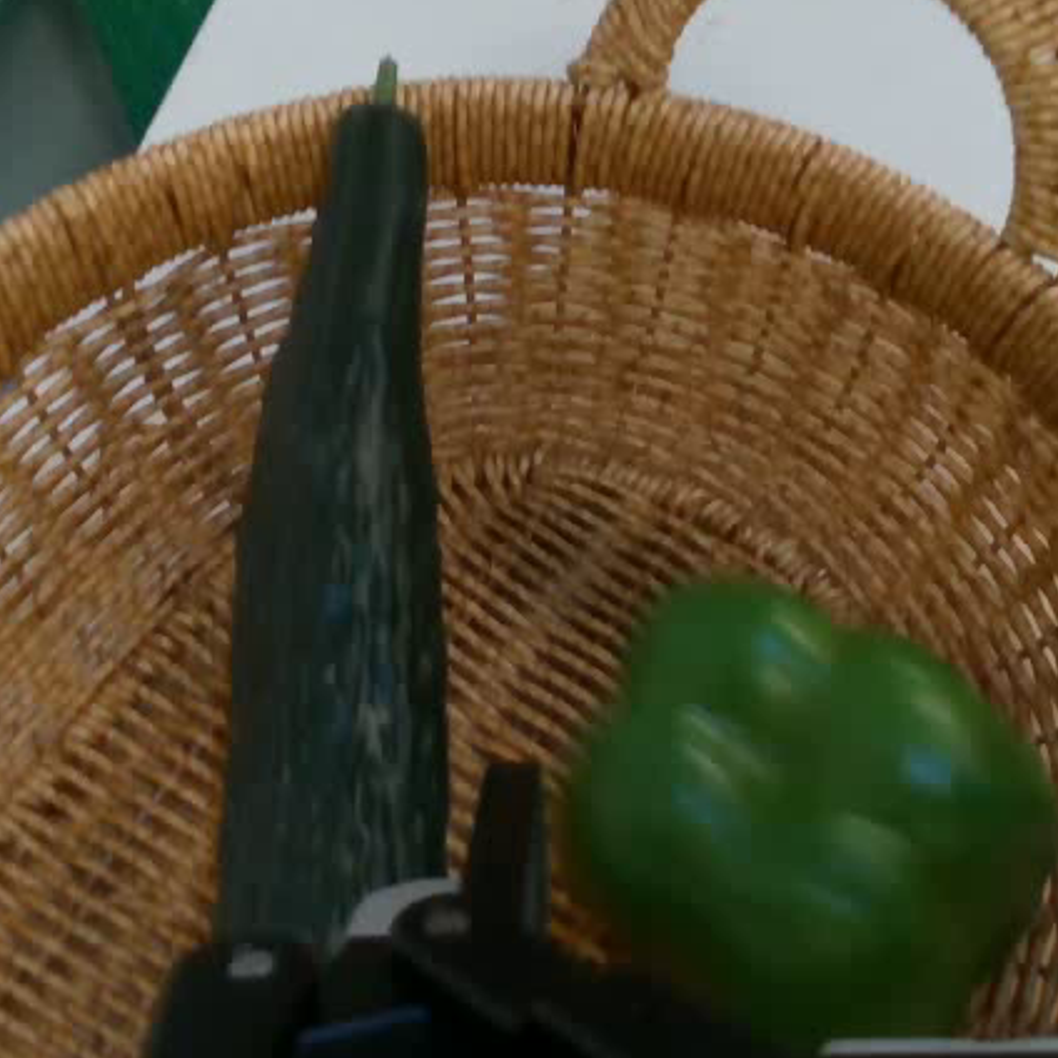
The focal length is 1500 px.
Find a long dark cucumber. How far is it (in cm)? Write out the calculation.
Location: (335, 620)
Endpoints: (243, 517), (435, 527)
Size in the image = sqrt((435 - 243)^2 + (527 - 517)^2) = 192 px
True size ≈ 3.2 cm
Depth = focal length * true size / size in the image = 1500 * 3.2 / 192 = 25.0 cm
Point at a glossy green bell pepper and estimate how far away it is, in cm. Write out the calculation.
Location: (819, 807)
Endpoints: (611, 704), (1014, 944)
Size in the image = sqrt((1014 - 611)^2 + (944 - 704)^2) = 469 px
True size ≈ 7.9 cm
Depth = focal length * true size / size in the image = 1500 * 7.9 / 469 = 25.3 cm
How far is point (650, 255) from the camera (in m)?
0.321
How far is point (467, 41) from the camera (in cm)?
45.0
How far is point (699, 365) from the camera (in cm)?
33.2
